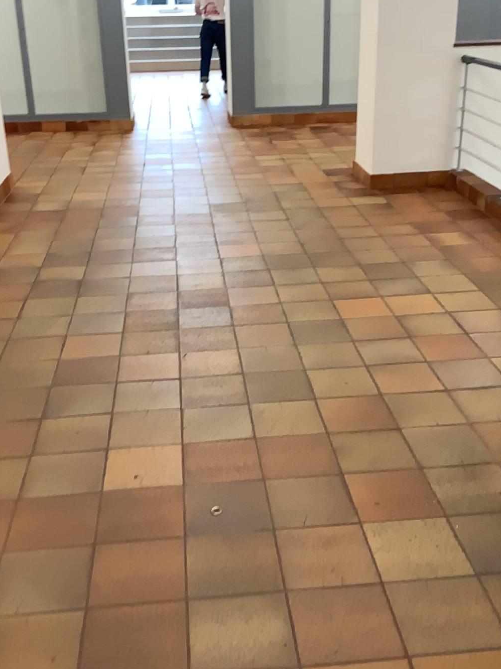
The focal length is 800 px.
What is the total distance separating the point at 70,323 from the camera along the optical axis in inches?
147

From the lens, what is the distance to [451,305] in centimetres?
383

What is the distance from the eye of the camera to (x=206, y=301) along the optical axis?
13.0 ft

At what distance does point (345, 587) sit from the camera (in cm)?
210

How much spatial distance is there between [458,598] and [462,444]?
0.74 meters

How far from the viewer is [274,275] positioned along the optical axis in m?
4.27

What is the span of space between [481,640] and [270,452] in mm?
962

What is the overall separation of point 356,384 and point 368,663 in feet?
4.54

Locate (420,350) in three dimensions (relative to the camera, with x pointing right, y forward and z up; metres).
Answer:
(0.72, 3.39, -0.07)

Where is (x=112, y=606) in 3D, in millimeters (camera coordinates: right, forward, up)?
(-348, 2056, -682)

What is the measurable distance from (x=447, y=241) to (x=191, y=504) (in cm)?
284

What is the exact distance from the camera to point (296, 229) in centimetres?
496

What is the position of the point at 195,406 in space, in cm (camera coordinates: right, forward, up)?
(-21, 298, -27)

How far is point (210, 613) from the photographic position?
6.66 feet

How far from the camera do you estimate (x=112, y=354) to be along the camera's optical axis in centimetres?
342

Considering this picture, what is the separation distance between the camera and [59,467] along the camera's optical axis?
2634 millimetres
